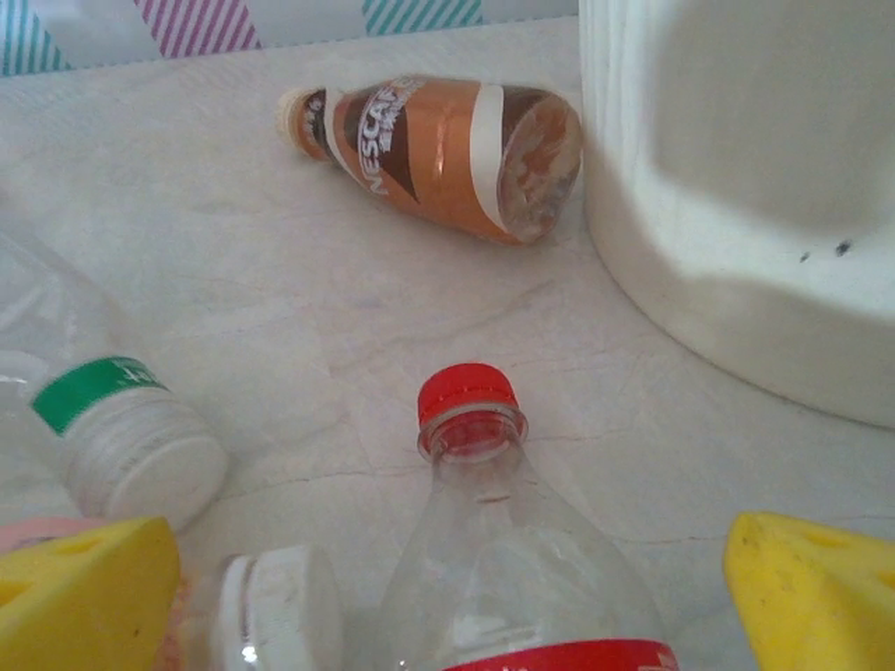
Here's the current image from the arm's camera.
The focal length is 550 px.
Consider two claims. First: the white cap at (280, 608) is farther from the lens than the brown coffee bottle at (434, 155). Second: the brown coffee bottle at (434, 155) is farther from the lens than the white cap at (280, 608). Which one is wrong, the second claim or the first claim?
The first claim.
If a sheet slid horizontally across the camera's lens and covered the white cap at (280, 608) before the brown coffee bottle at (434, 155), which side did it come in from, right or left?
Left.
Which side of the brown coffee bottle at (434, 155), left or right in the image, would need padding to protect it from a sideways knock against the white cap at (280, 608)?
Left.
Taking image rows numbered from the bottom, is the row of the white cap at (280, 608) minus the row of the brown coffee bottle at (434, 155) positive or negative?
Negative.
If a background remover erased everything farther away than the nearer of the brown coffee bottle at (434, 155) and the white cap at (280, 608), would the brown coffee bottle at (434, 155) be erased?
Yes.
